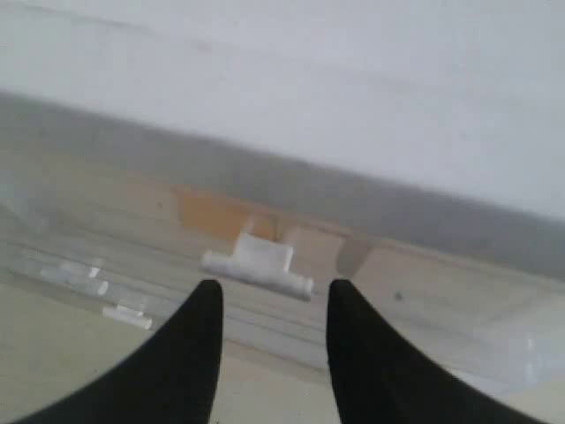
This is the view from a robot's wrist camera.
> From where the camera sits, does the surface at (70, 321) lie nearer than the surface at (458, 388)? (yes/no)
no
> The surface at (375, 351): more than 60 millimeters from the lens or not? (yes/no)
yes
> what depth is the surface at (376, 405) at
approx. 70 millimeters
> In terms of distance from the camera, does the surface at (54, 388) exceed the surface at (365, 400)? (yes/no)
yes
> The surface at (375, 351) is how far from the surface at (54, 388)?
approx. 257 millimeters
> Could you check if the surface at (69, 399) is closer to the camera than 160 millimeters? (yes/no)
yes
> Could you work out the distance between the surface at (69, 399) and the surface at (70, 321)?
approx. 250 millimeters
